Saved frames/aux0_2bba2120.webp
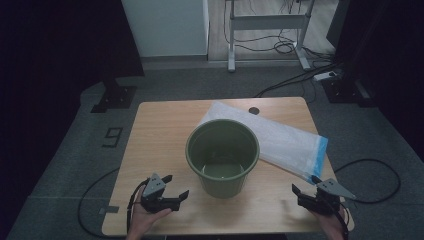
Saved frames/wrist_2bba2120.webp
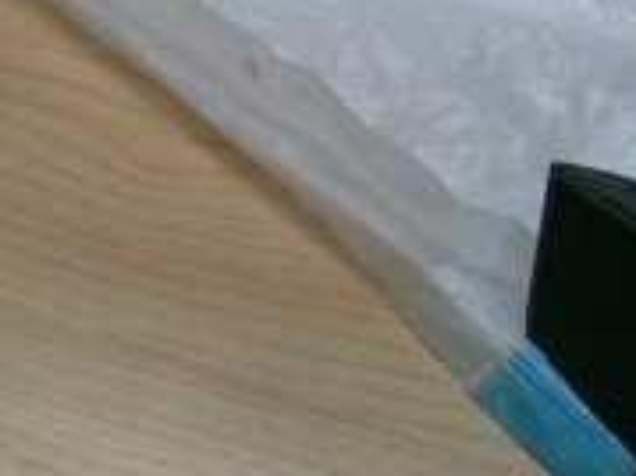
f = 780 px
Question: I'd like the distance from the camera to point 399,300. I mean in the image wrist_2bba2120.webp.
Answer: about 17.7 cm

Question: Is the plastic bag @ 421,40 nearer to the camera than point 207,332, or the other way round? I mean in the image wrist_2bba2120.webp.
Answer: point 207,332

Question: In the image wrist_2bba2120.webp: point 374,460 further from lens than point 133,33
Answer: nope

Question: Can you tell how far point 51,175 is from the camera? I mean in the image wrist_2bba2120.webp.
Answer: about 18.8 cm

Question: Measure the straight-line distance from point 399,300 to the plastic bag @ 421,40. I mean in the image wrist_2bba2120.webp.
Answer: about 8.2 cm

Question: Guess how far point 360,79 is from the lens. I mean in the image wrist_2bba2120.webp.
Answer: about 20.6 cm

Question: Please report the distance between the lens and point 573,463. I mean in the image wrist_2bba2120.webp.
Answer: about 15.7 cm

